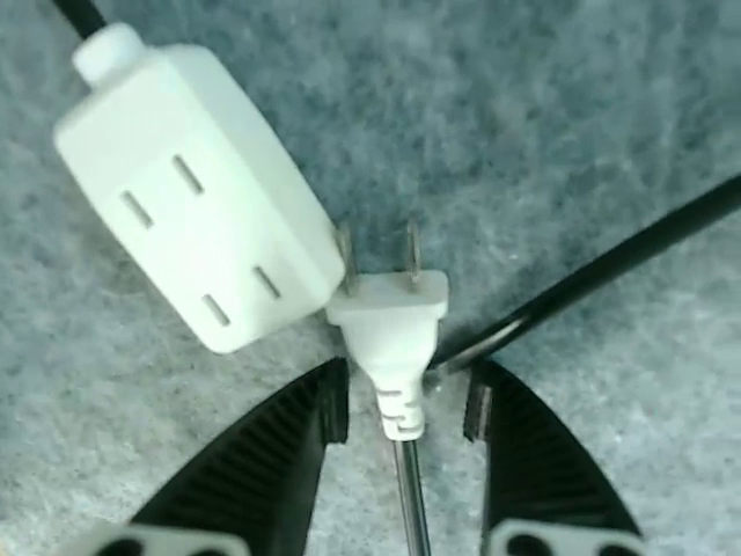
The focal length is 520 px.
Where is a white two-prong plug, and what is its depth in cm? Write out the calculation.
Position in the image: (391, 315)
Edges: (353, 360), (446, 313)
Size in pixels = √((446 - 353)² + (360 - 313)²) = 104 px
Real size ≈ 2.1 cm
Depth = focal length · real size / size in pixels = 520 · 2.1 / 104 = 10.5 cm
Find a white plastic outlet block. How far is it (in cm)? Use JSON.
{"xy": [197, 191], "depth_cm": 8.1}
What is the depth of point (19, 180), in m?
0.105
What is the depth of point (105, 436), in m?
0.136
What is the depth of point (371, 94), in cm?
8.9
